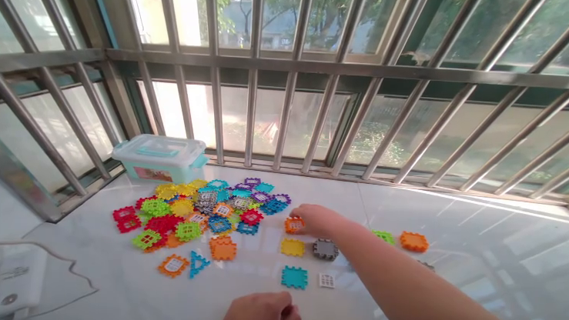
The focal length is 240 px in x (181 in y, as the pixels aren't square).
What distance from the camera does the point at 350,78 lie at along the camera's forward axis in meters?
0.68

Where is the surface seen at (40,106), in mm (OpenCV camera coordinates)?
(-1331, -388, 1170)

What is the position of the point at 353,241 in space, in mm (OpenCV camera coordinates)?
(110, 176, 390)

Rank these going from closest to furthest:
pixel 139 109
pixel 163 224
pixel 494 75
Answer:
1. pixel 163 224
2. pixel 494 75
3. pixel 139 109

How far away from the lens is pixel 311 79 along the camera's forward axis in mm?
671

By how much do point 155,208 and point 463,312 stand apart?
2.032ft

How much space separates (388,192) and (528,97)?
0.76m

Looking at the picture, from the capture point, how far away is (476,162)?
0.97m

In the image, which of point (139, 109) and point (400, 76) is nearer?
point (400, 76)

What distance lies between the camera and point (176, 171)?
0.67 metres

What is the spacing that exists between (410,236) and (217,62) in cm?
73.1

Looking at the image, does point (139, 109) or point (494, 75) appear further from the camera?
point (139, 109)

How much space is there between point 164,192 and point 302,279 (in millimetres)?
467

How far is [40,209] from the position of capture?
0.48 meters

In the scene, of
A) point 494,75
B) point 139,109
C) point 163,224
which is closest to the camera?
point 163,224

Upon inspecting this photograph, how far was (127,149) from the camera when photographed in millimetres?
665

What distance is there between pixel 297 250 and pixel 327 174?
1.278 ft

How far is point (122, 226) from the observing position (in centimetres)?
52.0

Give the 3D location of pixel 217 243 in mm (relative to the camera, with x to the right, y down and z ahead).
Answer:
(-153, 252, 508)

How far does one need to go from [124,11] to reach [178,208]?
0.62 metres

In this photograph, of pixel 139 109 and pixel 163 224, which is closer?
pixel 163 224

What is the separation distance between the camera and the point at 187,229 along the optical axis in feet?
1.73

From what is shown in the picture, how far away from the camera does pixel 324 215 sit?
45.9 centimetres
